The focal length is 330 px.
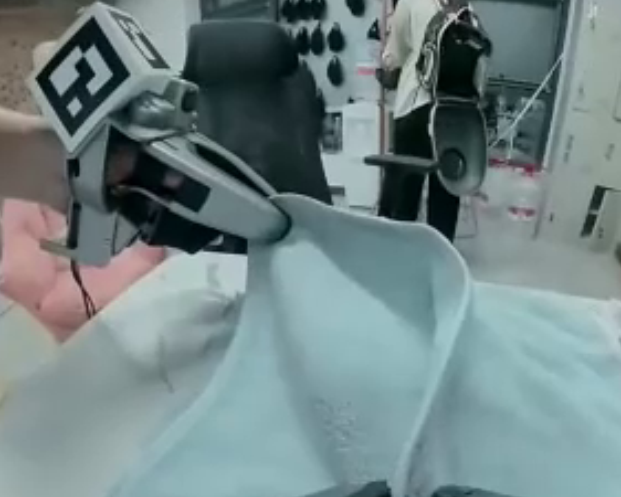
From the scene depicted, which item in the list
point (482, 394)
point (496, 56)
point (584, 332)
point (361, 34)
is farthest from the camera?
point (361, 34)

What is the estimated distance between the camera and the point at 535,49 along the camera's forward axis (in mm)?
2219

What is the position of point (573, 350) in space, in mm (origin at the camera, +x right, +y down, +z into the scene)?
(182, 66, 178)

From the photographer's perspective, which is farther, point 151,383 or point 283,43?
point 283,43

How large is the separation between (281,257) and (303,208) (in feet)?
0.122

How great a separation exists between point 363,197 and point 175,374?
2.722 metres

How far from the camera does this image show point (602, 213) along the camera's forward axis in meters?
1.765

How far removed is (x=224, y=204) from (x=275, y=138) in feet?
2.833

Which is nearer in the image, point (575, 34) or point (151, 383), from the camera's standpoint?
point (151, 383)

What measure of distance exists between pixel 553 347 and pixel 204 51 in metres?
1.001

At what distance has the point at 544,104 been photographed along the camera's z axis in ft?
7.496

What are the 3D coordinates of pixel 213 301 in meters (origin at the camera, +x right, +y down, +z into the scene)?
(-0.085, 0.043, 0.295)

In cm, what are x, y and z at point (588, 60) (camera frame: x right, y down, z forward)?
(159.4, -130.2, 155.5)

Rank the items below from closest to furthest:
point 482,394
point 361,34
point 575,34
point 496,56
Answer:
point 482,394 → point 575,34 → point 496,56 → point 361,34

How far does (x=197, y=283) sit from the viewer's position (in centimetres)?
32.7

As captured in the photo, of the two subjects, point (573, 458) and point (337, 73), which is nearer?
point (573, 458)

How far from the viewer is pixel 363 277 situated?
212 mm

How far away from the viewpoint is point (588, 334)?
0.188m

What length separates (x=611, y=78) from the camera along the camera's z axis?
1.505 m

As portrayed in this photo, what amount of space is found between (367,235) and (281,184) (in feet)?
2.892

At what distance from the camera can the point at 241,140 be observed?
0.984 metres

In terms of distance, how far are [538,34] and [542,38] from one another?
5.1cm

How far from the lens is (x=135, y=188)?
8.74 inches
